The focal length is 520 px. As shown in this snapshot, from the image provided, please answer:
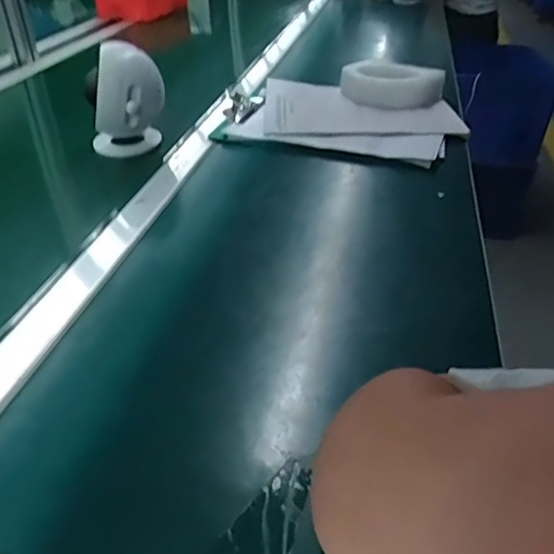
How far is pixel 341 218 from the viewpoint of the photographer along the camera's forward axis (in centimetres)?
58.5

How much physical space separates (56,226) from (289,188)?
2.882 feet

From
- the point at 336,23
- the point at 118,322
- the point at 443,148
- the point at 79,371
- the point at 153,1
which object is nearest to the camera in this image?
the point at 79,371

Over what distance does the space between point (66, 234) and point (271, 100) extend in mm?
717

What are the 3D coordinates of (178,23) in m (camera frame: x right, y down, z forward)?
(-0.295, -0.761, 1.566)

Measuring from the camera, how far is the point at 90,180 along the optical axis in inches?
49.66

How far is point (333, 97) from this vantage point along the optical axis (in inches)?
34.49

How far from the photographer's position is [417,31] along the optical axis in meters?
1.655

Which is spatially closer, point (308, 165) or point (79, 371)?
point (79, 371)

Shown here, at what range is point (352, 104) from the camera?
0.840m

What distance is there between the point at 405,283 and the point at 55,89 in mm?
986

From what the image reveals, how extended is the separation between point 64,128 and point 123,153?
552 mm

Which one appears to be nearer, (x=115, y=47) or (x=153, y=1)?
(x=115, y=47)

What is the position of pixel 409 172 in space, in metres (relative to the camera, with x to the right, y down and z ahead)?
(0.168, -0.132, 0.663)

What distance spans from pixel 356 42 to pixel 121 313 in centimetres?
164.4

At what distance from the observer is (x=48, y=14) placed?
1796 millimetres

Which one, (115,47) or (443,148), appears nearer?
(115,47)

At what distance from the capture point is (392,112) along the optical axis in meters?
0.791

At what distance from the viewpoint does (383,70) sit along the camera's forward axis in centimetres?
84.3

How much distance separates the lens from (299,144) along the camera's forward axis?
712mm

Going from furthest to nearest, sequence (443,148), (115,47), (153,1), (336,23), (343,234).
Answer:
(336,23) → (153,1) → (443,148) → (115,47) → (343,234)

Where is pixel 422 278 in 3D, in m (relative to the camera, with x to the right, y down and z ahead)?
(0.135, 0.001, 0.483)

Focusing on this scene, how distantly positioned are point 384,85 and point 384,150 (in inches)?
6.84
